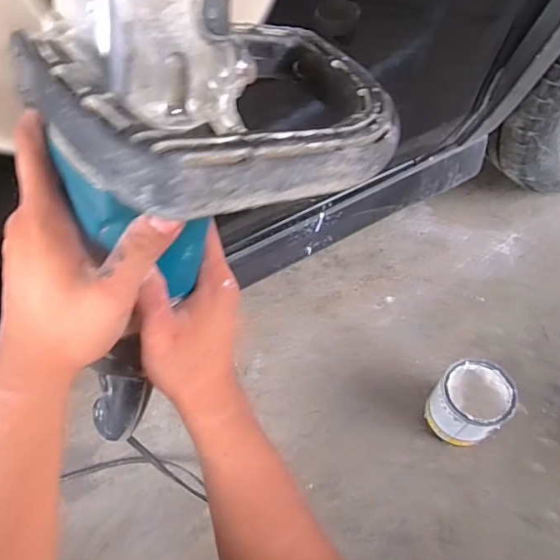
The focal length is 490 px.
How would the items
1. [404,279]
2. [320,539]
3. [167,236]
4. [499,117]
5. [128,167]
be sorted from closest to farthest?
[128,167] < [167,236] < [320,539] < [499,117] < [404,279]

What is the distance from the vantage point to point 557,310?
885 millimetres

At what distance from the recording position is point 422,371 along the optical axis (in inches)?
32.80

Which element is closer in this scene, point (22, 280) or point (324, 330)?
point (22, 280)

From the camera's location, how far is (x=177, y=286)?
297mm

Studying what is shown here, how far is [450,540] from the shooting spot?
2.299 feet

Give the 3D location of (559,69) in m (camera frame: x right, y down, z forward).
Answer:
(0.366, -0.276, 0.673)

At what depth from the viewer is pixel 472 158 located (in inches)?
29.27

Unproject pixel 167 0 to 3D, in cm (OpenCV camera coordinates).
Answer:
(-4.9, -11.9, 20.9)

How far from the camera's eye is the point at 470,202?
1008 mm

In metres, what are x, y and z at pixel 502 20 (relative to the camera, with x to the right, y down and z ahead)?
(0.232, -0.272, 0.536)

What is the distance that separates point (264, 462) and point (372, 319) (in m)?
0.57

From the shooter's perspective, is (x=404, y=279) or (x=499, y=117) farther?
(x=404, y=279)

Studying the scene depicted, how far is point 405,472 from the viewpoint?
29.37 inches

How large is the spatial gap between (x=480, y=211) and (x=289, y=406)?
1.795 ft

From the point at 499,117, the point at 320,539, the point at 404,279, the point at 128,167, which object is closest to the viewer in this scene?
the point at 128,167

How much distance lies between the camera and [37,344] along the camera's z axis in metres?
0.25

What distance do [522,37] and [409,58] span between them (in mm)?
158

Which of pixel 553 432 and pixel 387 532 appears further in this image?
pixel 553 432

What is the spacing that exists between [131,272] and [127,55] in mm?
98

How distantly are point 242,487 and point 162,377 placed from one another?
0.10 meters

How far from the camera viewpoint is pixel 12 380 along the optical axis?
0.817 feet

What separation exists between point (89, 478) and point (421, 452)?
52.6 centimetres
